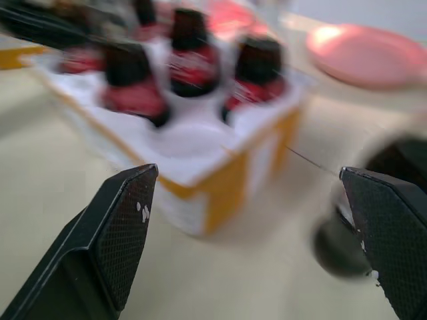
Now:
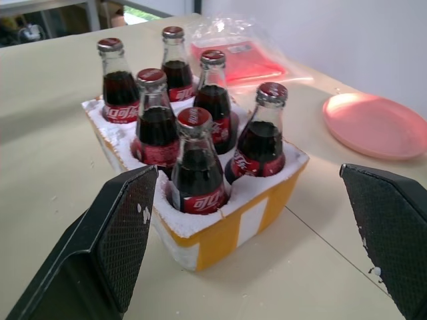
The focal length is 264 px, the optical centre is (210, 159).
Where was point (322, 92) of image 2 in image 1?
[301, 32]
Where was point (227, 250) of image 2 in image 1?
[235, 203]
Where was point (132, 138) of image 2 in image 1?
[99, 86]
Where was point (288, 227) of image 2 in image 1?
[296, 168]
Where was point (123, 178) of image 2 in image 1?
on the gripper
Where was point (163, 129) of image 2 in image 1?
[135, 63]
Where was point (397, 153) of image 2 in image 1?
[393, 79]
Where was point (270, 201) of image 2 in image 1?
[277, 135]
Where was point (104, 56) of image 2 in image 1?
out of view
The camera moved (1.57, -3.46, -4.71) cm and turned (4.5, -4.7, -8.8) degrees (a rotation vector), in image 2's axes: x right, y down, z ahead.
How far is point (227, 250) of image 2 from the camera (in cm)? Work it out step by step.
Match in image 1: (235, 203)
Lens distortion: small
Corrected for the turn = (235, 203) rotated by (-4.5, 4.7, 8.8) degrees = (249, 230)
Shift in x = 249 − 227 = 22 px
Pixels from centre = 249 − 210 = 39 px
Depth = (focal length × move right − pixels from centre × move ahead) ÷ shift = (264 × 1.57 − 39 × (-4.71)) ÷ 22 = (414.48 − (-183.69)) ÷ 22 = 598.17 ÷ 22 = 27.2 cm
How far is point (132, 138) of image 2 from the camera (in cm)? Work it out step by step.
Match in image 1: (99, 86)
Lens distortion: small
Corrected for the turn = (99, 86) rotated by (-4.5, 4.7, 8.8) degrees = (136, 96)
Shift in y = 96 − 138 = -42 px
Pixels from centre = 96 − 159 = -63 px
Depth = (focal length × move down − pixels from centre × move ahead) ÷ shift = (264 × (-3.46) − (-63) × (-4.71)) ÷ (-42) = (-913.44 − 296.73) ÷ (-42) = -1210.17 ÷ (-42) = 28.8 cm
